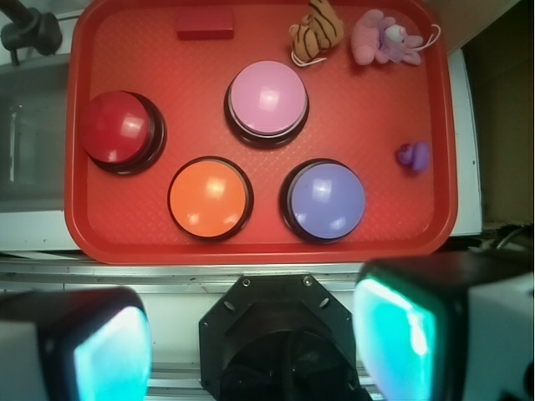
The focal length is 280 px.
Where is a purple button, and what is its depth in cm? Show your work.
Location: (327, 200)
Opposite edges: (321, 241), (331, 161)
Size in the image = sqrt((331 - 321)^2 + (241 - 161)^2) = 81 px
Real size ≈ 7.7 cm
Depth = focal length * real size / size in the image = 280 * 7.7 / 81 = 26.6 cm
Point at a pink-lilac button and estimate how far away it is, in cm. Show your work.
Location: (268, 100)
Opposite edges: (228, 98), (307, 98)
Size in the image = 307 - 228 = 79 px
Real size ≈ 7.6 cm
Depth = focal length * real size / size in the image = 280 * 7.6 / 79 = 26.9 cm
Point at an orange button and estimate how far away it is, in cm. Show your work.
Location: (209, 198)
Opposite edges: (168, 198), (252, 198)
Size in the image = 252 - 168 = 84 px
Real size ≈ 8.0 cm
Depth = focal length * real size / size in the image = 280 * 8.0 / 84 = 26.7 cm
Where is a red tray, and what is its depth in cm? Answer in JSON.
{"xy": [83, 208], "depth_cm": 29.2}
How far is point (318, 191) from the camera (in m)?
0.258
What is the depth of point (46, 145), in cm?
30.7
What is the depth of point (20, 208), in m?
0.306
